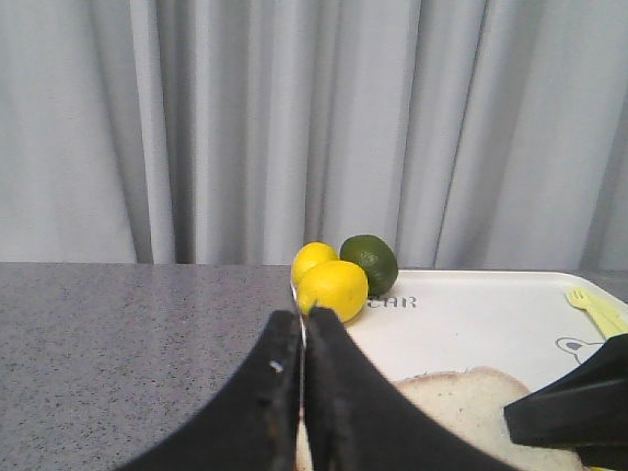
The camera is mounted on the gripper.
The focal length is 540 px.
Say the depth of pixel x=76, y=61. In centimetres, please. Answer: 60.5
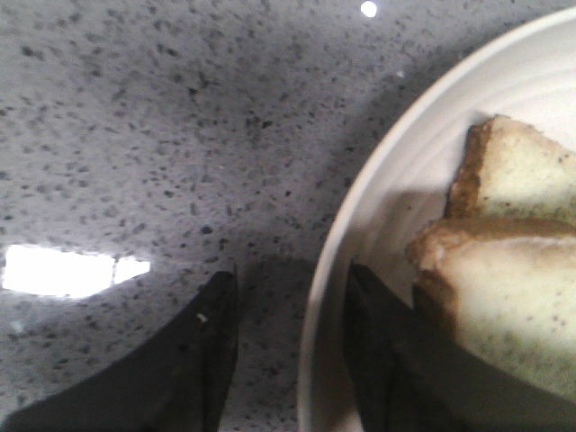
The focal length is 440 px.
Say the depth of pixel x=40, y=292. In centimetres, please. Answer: 12.1
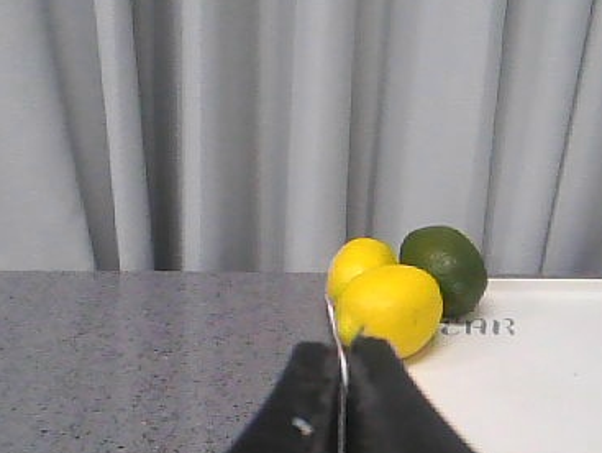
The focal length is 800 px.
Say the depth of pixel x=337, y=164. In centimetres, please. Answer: 70.5
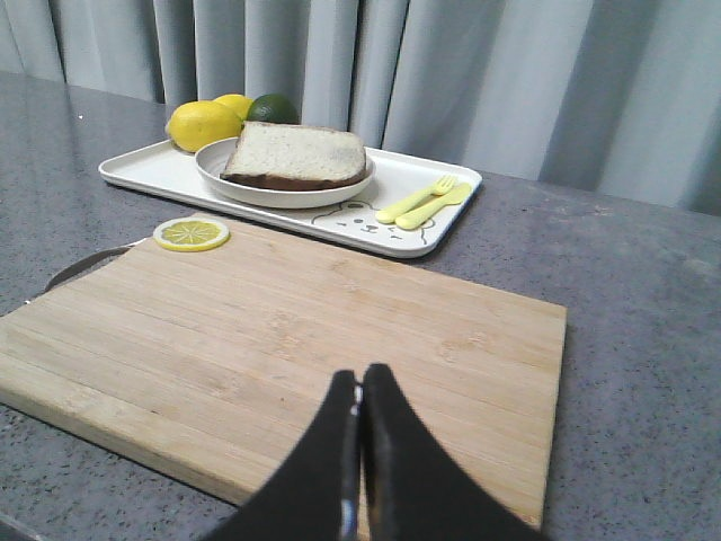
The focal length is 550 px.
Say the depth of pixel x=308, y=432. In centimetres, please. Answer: 8.7
